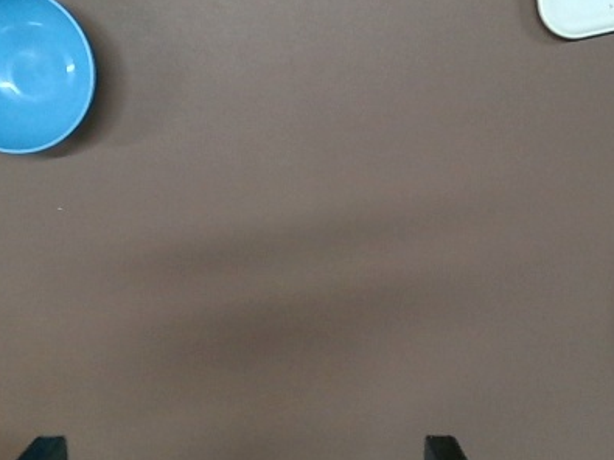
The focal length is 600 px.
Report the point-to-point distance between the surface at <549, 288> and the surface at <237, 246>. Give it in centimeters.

The direct distance between the surface at <549, 288> and the surface at <237, 246> works out to 30.6 cm.

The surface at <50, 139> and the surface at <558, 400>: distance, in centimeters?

The straight-line distance between the surface at <50, 139> and the surface at <558, 400> is 55.1 cm.

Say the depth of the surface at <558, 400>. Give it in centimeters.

Seen from the camera, the surface at <558, 400> lies at a depth of 62.1 cm.

